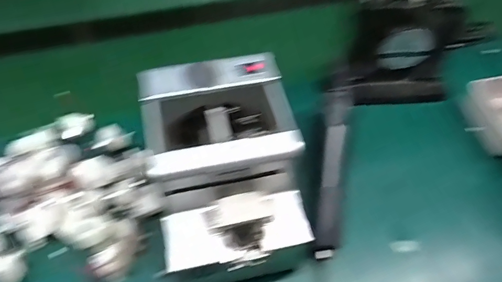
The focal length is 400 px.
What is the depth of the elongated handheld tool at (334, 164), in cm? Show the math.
Edge pixels: (343, 67), (323, 259)
Physical size across the line of sight ≈ 21.3 cm
Size in pixels = √((343 − 323)² + (259 − 67)²) = 193 px
Depth = focal length × physical size / size in pixels = 400 × 21.3 / 193 = 44.1 cm
